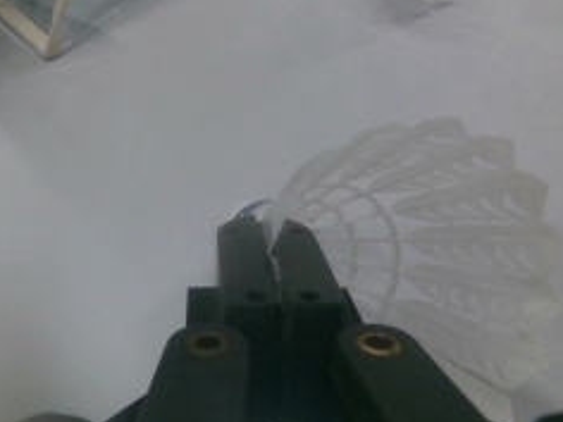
point (165, 79) distance to camera: 0.244m
point (380, 1) vs point (113, 265) farther: Point (380, 1)
farthest of point (432, 151) and point (34, 151): Point (34, 151)
depth reading for point (399, 53): 0.217m
lens-to-point (275, 41) distance: 0.246m
point (165, 79) ↔ point (275, 41) distance: 0.055m
